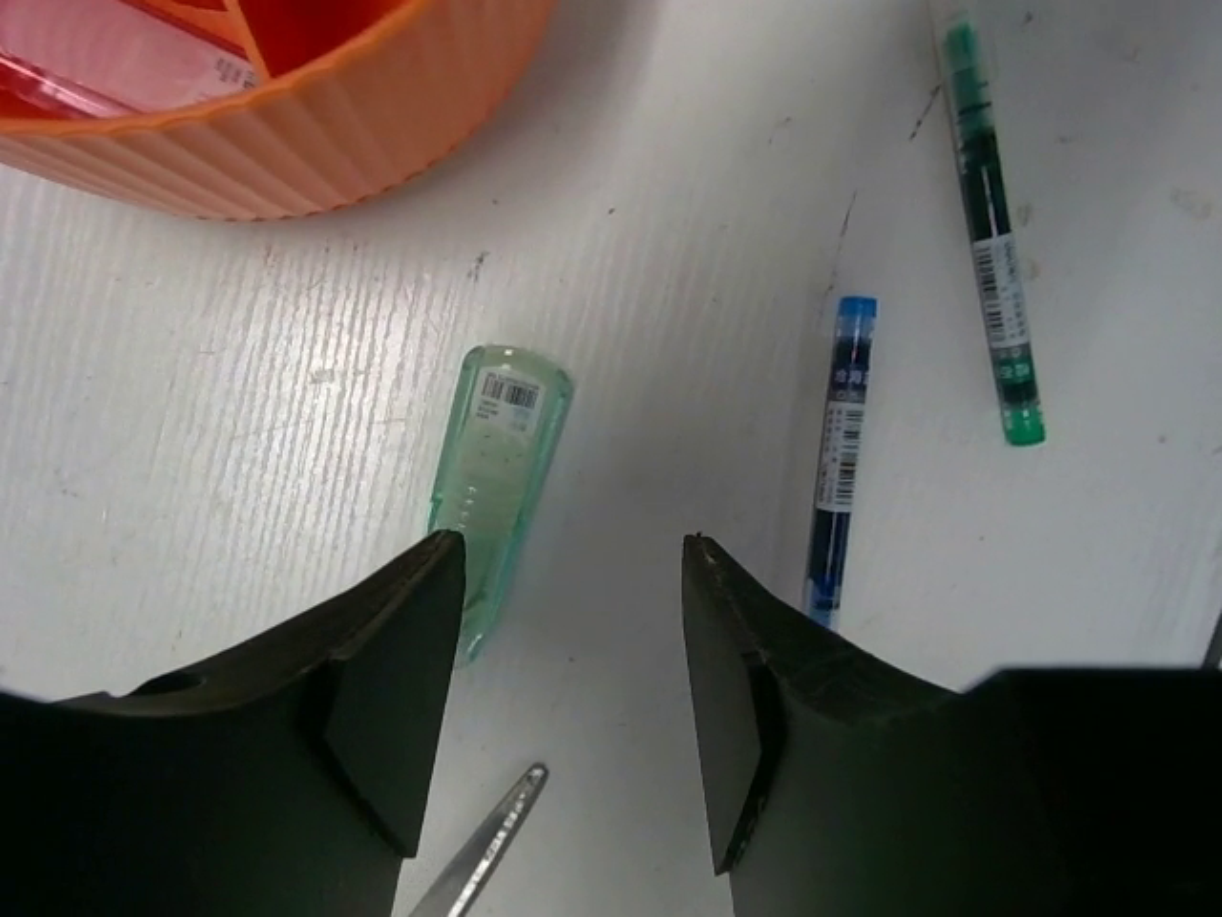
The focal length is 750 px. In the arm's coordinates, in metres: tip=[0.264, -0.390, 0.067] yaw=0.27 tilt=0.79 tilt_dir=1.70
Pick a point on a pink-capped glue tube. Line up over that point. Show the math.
Pink-capped glue tube: pixel (79, 58)
Spot straight below the gripper: (550, 508)
Gap right in the image: about -0.085 m
Gap up in the image: about 0.089 m
Image right, in the arm's axes = (cos(yaw), sin(yaw)) = (cos(0.27), sin(0.27)) = (0.964, 0.267)
Image up, in the arm's axes = (-sin(yaw), cos(yaw)) = (-0.267, 0.964)
Move = gap right * image right + gap up * image up = -0.085 * (0.964, 0.267) + 0.089 * (-0.267, 0.964) = (-0.106, 0.063) m
New position = tip + move = (0.264, -0.390) + (-0.106, 0.063) = (0.158, -0.327) m
Length of the move = sqrt((-0.106)^2 + 0.063^2) = 0.123 m
Already lined up (within 0.02 m)? 0.123 >= 0.02, so no
